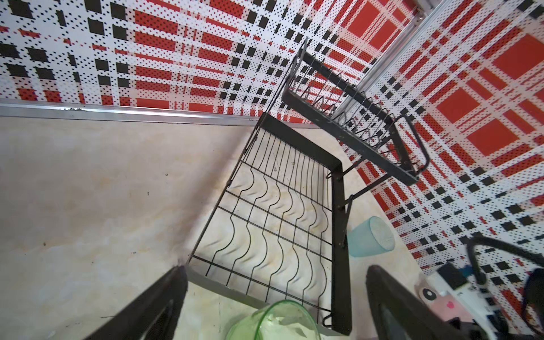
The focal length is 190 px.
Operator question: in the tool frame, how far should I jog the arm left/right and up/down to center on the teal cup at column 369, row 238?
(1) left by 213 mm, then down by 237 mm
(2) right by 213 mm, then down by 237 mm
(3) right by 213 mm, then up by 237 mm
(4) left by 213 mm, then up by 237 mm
2
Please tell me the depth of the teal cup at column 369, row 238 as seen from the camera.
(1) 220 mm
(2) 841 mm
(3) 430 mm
3
